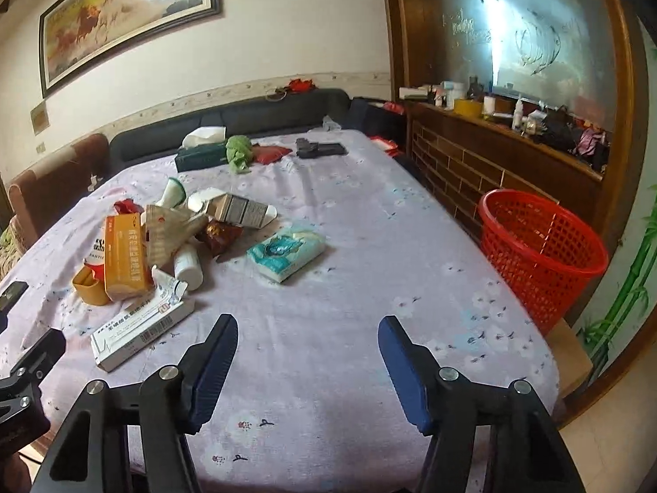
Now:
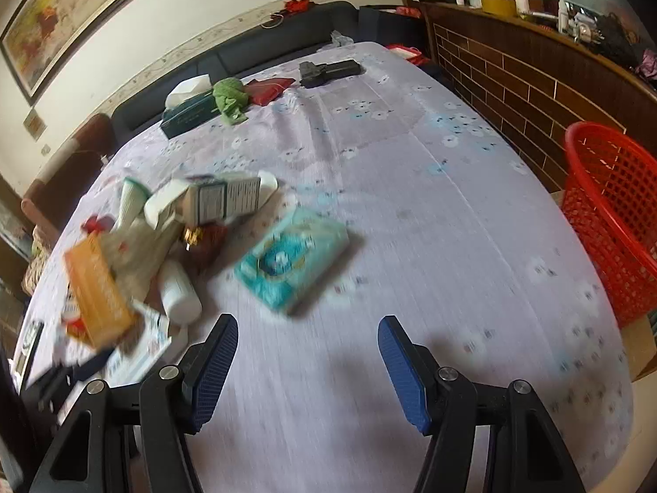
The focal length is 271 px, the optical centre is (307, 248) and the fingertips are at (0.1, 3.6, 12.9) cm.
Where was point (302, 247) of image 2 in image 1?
[297, 242]
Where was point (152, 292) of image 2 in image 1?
[169, 262]
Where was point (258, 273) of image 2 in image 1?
[264, 254]
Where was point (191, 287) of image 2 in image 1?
[199, 267]
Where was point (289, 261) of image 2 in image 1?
[288, 248]
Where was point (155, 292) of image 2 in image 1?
[171, 264]
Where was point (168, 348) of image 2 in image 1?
[179, 309]
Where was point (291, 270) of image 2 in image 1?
[289, 253]
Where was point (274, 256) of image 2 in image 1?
[276, 248]
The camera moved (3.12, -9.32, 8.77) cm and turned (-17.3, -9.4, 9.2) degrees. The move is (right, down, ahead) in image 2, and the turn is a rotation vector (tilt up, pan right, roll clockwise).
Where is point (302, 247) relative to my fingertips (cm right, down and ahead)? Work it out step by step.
In image 1: (297, 242)
Lens distortion: small
Corrected for the turn = (297, 242) rotated by (17.3, 9.4, -9.2) degrees = (335, 155)
Parallax in y = 155 − 247 = -92 px
Pixels from centre = 155 − 248 = -93 px
Depth = (focal length × move down − pixels from centre × move ahead) / parallax = (271 × (-9.32) − (-93) × 8.77) / (-92) = (-2525.72 − (-815.61)) / (-92) = -1710.11 / (-92) = 18.6 cm
Right of the camera = (x − centre x) × depth / focal length = (302 − 307) × 18.6 / 271 = -0.3 cm
Down from the camera = (y − centre y) × depth / focal length = (247 − 248) × 18.6 / 271 = -0.1 cm
From the fingertips = (right, down, depth) − fingertips = (-0.3, -0.1, 18.6) − (0.1, 3.6, 12.9) = (-0.4, -3.7, 5.7) cm
Would closing now pinch that exact spot? no
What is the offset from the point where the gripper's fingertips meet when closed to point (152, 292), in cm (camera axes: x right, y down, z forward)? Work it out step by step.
In image 1: (169, 262)
Lens distortion: large, but it has little effect on this depth
Corrected for the turn = (169, 262) rotated by (17.3, 9.4, -9.2) degrees = (217, 199)
Parallax in y = 199 − 292 = -93 px
Pixels from centre = 199 − 248 = -49 px
Depth = (focal length × move down − pixels from centre × move ahead) / parallax = (271 × (-9.32) − (-49) × 8.77) / (-93) = (-2525.72 − (-429.73)) / (-93) = -2095.99 / (-93) = 22.5 cm
Right of the camera ≈ -14.7 cm
Down from the camera ≈ 4.1 cm
From the fingertips = (right, down, depth) − fingertips = (-14.7, 4.1, 22.5) − (0.1, 3.6, 12.9) = (-14.8, 0.5, 9.6) cm
Would closing now pinch that exact spot? no
